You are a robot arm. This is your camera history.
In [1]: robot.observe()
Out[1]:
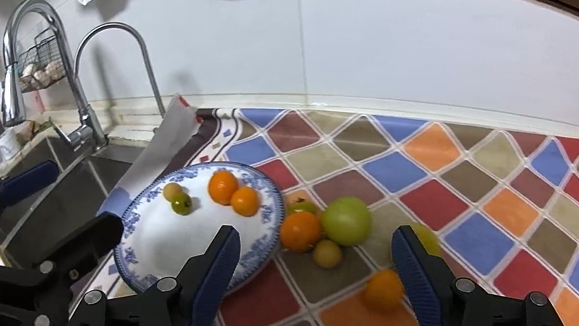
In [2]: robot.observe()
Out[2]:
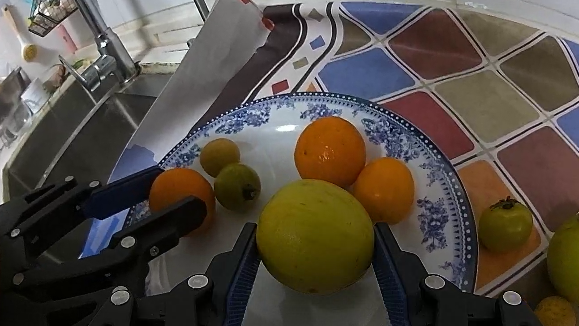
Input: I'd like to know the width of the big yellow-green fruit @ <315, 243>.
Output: About 47 mm.
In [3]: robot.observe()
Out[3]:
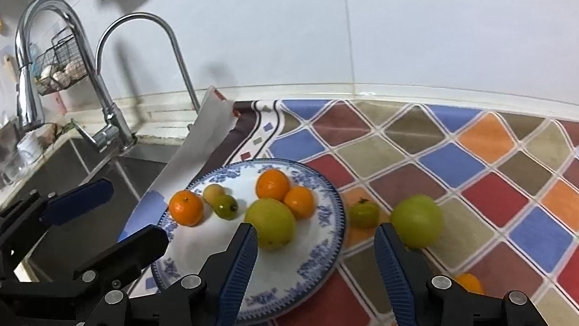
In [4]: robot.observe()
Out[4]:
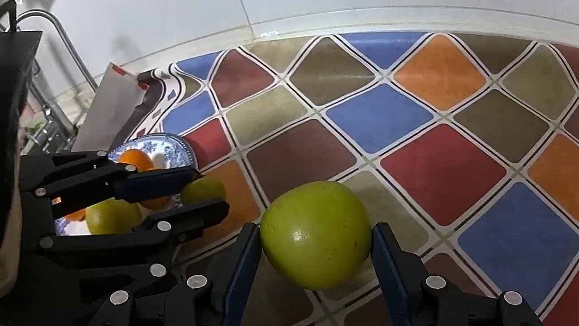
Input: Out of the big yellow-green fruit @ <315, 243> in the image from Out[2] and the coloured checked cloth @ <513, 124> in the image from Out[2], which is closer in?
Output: The big yellow-green fruit is nearer.
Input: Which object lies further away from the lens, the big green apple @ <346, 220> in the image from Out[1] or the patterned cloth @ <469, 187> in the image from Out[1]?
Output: Looks like the patterned cloth.
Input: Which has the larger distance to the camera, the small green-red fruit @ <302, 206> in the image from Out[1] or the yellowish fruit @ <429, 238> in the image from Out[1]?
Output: The small green-red fruit is the farther one.
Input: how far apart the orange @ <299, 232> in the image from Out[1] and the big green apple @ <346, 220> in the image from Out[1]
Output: Somewhere around 46 mm.
